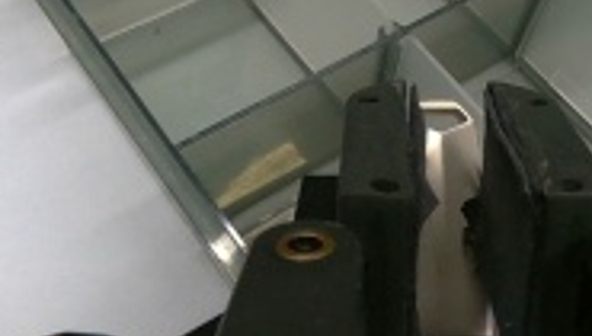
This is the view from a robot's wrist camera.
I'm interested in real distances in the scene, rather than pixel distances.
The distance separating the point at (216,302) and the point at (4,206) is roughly 2.0 in.
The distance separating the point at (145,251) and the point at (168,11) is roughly 2.6 in.
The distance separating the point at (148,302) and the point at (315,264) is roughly 3.5 in.
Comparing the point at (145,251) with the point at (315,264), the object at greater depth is the point at (145,251).
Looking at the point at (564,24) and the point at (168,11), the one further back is the point at (168,11).
